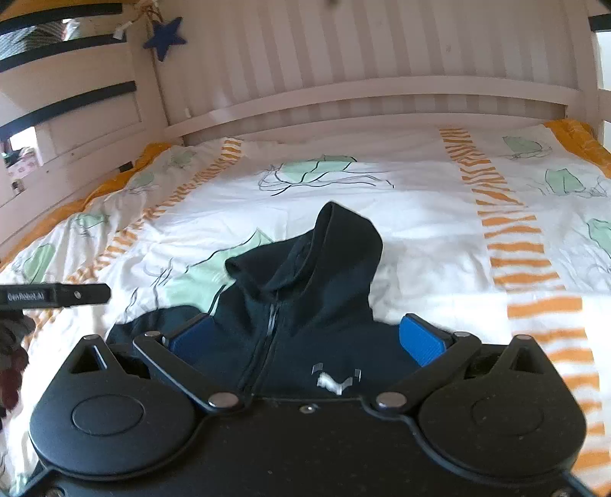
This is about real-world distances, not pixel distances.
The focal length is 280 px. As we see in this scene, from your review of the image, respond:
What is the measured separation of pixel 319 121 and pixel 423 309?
0.93 meters

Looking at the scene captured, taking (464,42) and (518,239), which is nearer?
(518,239)

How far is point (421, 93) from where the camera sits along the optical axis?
0.84m

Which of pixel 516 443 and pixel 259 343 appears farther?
pixel 259 343

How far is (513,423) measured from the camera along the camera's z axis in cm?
4.0

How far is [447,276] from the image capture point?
317 mm

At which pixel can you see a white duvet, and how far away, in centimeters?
[420,213], 44.3 centimeters

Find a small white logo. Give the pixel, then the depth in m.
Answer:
(332, 380), 0.227 m

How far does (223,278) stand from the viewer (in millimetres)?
420

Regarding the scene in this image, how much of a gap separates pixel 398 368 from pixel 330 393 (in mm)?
61

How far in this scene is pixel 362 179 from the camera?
0.59m

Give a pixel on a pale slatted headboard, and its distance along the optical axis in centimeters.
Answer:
(363, 88), 88.2 centimeters

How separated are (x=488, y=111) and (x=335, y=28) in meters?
0.63

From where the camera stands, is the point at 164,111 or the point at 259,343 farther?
the point at 164,111

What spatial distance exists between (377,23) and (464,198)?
771mm

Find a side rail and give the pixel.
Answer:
(76, 126)

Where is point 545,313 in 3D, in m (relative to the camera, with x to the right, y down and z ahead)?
(0.248, 0.065, 0.219)

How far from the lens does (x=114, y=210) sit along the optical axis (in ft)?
2.38

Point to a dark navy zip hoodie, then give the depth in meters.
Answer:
(305, 306), 0.296 meters

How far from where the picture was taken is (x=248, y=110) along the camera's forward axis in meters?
1.05

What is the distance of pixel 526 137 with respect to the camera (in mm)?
646

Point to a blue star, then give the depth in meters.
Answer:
(164, 36), 0.925 meters

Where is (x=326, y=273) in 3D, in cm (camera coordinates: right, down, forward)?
(1.8, 2.4, 31.9)
